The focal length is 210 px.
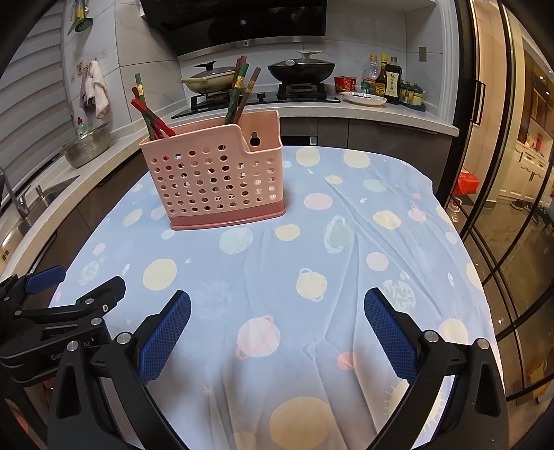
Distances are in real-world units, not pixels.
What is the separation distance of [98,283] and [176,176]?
8.16 inches

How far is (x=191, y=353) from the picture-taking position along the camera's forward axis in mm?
175

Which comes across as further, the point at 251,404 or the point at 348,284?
the point at 348,284

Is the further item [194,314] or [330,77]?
[330,77]

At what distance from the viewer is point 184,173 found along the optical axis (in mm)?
255

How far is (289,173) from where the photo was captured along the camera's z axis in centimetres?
41.0

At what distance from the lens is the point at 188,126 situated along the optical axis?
26.4 cm

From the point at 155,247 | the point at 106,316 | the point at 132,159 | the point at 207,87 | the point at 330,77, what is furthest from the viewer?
the point at 330,77

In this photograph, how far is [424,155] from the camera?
73.5 cm

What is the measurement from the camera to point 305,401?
0.141 meters

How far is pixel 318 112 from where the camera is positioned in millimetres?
682

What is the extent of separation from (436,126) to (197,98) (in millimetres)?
1138

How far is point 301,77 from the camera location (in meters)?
0.767

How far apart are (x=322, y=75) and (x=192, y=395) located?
1107mm

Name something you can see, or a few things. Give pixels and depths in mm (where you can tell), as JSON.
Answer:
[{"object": "blue planet-print cloth", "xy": [312, 269], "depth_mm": 244}, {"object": "hob", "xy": [256, 98]}, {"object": "dark hood", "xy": [243, 21]}]

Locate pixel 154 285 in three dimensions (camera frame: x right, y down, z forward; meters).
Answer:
(-0.157, 0.067, 0.235)

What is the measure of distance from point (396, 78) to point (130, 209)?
3.913ft

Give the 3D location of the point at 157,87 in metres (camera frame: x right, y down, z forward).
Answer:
(-0.661, -0.791, 0.832)
